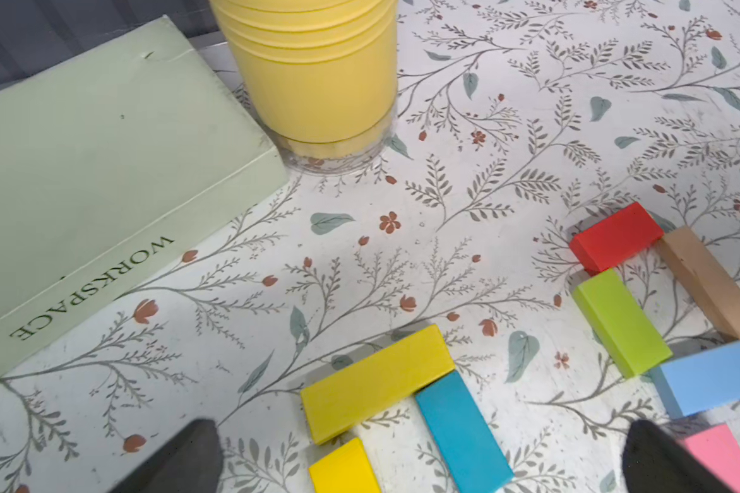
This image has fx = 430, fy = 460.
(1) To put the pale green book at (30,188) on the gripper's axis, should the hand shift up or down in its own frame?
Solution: down
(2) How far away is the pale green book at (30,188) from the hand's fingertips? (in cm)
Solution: 32.0 cm
